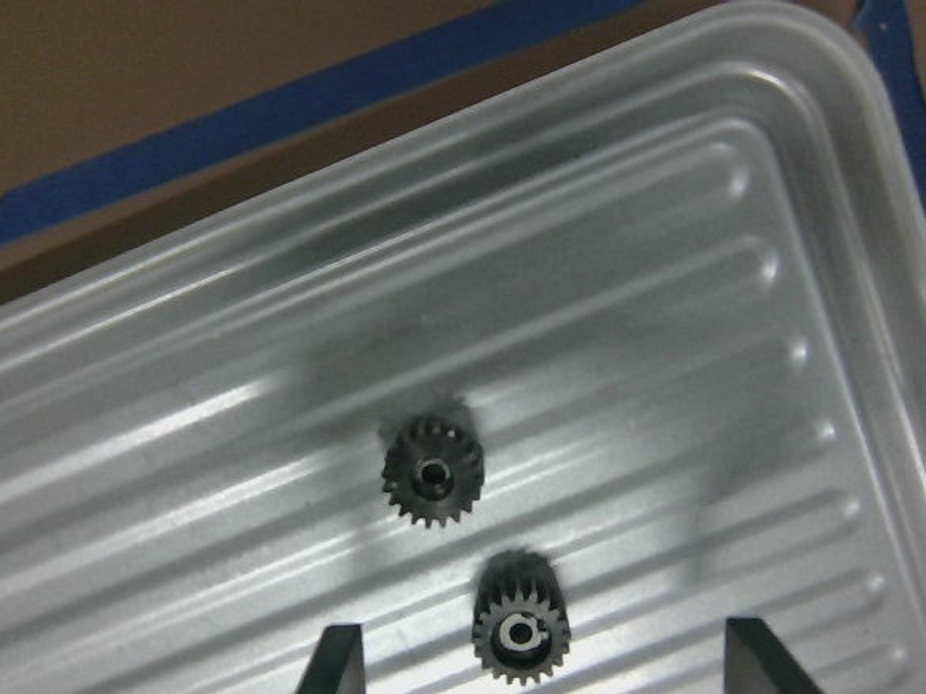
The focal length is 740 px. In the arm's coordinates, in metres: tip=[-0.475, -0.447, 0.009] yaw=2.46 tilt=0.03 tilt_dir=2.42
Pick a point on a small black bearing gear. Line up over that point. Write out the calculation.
Small black bearing gear: at (435, 459)
Going straight down, the gripper lands at: (540, 651)
Error right in the image ~ -0.021 m
Error up in the image ~ 0.042 m
Image right, in the arm's axes = (cos(yaw), sin(yaw)) = (cos(2.46), sin(2.46)) = (-0.777, 0.630)
Image up, in the arm's axes = (-sin(yaw), cos(yaw)) = (-0.630, -0.777)
Move = error right * image right + error up * image up = -0.021 * (-0.777, 0.630) + 0.042 * (-0.630, -0.777) = (-0.010, -0.046) m
New position = tip + move = (-0.475, -0.447) + (-0.010, -0.046) = (-0.485, -0.493) m
Length of the move = sqrt((-0.010)**2 + (-0.046)**2) = 0.047 m
Lined up to begin with (within 0.02 m)? 0.047 >= 0.02, so no
